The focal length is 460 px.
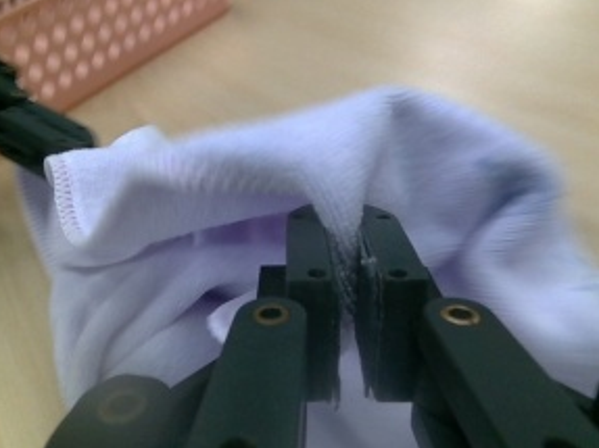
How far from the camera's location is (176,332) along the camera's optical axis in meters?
0.180

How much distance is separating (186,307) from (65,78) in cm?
26.3

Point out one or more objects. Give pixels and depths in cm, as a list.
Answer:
- garment [274, 184]: 11.5 cm

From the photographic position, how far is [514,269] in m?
0.169

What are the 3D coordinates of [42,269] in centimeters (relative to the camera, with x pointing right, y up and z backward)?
(-14.1, -2.5, -24.8)

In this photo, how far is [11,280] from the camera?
24.8 cm

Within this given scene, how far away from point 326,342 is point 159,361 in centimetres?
11.7

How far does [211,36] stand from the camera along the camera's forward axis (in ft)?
1.292

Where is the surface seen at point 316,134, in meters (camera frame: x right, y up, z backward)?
(0.005, 0.025, -0.126)

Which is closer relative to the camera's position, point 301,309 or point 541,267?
point 301,309

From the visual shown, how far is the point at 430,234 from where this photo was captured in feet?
0.547

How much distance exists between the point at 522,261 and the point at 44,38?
0.347 m

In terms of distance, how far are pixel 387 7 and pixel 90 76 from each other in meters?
0.244

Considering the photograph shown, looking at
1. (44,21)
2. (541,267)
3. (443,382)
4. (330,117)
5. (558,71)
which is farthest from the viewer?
(44,21)

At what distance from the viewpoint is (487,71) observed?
0.278 m

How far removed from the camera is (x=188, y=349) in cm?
17.6

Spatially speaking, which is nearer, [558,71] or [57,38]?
[558,71]

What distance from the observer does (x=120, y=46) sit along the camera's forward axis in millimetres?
365
